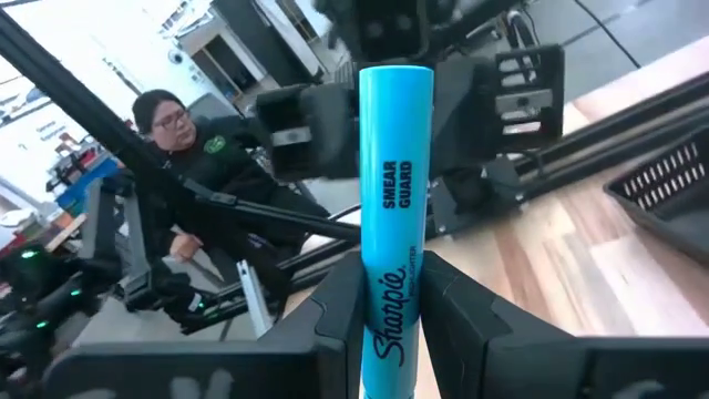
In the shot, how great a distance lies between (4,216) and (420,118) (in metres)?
3.615

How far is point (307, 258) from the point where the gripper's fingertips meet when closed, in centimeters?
54.1

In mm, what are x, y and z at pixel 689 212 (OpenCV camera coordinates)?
(320, 11, 340)

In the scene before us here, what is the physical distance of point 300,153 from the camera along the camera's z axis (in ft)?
0.801

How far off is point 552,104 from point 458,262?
0.291 metres

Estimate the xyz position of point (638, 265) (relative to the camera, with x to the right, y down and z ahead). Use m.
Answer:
(0.264, 0.060, 0.331)

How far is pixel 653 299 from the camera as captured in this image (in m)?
0.304

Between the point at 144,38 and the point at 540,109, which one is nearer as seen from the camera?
the point at 540,109

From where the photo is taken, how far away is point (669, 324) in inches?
11.26

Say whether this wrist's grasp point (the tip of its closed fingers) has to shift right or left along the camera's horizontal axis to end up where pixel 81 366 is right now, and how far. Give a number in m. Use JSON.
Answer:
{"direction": "left", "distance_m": 0.038}

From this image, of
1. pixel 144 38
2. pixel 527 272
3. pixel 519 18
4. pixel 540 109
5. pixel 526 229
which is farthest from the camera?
pixel 144 38

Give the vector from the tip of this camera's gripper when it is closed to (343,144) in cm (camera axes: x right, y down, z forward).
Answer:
(-1.8, -5.2, 10.7)

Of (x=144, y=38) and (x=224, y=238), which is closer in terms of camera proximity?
(x=224, y=238)

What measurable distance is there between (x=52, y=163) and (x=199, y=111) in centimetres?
127.7

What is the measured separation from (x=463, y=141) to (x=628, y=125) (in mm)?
361

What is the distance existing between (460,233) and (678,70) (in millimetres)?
350

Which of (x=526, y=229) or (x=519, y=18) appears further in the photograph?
(x=519, y=18)

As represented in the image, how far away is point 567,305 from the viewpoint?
1.122 feet

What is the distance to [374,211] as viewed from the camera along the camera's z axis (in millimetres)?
88

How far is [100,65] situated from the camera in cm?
318.6

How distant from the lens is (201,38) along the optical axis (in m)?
3.807

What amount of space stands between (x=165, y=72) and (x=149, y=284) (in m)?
3.562

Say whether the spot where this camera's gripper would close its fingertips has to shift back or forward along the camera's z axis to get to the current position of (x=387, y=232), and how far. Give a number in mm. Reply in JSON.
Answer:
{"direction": "back", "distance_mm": 22}

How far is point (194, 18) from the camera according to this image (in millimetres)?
3763

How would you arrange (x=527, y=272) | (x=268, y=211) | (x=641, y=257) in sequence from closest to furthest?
(x=641, y=257) → (x=527, y=272) → (x=268, y=211)

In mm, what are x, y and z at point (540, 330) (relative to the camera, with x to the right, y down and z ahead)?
(31, 22, 61)

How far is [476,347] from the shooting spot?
0.207ft
